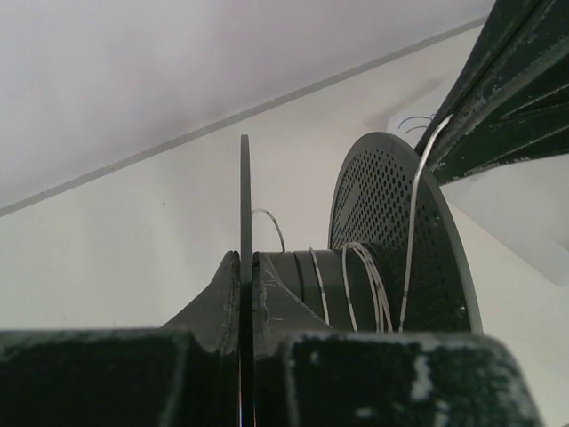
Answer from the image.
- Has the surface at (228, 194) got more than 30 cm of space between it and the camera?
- Yep
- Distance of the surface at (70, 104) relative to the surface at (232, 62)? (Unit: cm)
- Approx. 25 cm
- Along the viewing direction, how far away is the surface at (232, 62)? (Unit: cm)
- Approx. 59 cm
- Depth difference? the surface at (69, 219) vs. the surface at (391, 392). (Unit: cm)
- Approx. 53 cm
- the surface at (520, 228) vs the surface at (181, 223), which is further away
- The surface at (181, 223)
